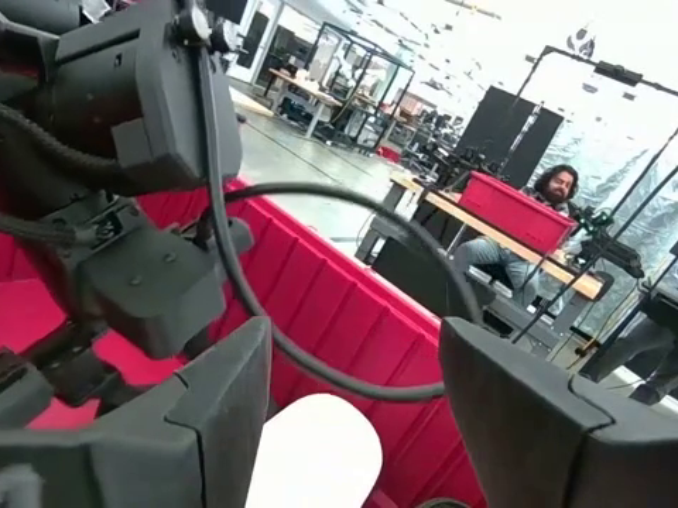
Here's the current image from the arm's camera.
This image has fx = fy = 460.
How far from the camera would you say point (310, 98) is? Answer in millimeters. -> About 6330 millimeters from the camera.
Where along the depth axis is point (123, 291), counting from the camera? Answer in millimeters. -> Looks like 200 millimeters.
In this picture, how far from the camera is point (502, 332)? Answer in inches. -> Maybe 102.1 inches.
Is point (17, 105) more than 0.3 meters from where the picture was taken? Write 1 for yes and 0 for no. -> 0
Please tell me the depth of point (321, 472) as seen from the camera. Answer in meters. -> Somewhere near 0.288 meters.
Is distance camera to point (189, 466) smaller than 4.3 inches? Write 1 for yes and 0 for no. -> 1
